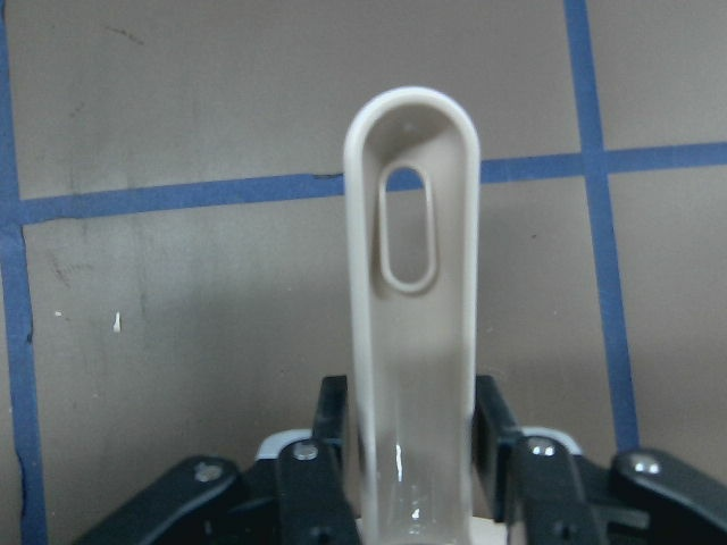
depth gap the point at (406, 21) vs the point at (372, 325):
80 mm
less depth (the point at (478, 372) vs the point at (485, 403)):
The point at (485, 403)
3D distance between the point at (485, 403) and the point at (372, 325):
36 mm
the point at (410, 282) depth from viewpoint:
213 mm
distance from the point at (478, 372) to the point at (51, 87):
207 mm
the point at (51, 87) camera range:
213 mm
the point at (556, 315) camera range:
216 mm
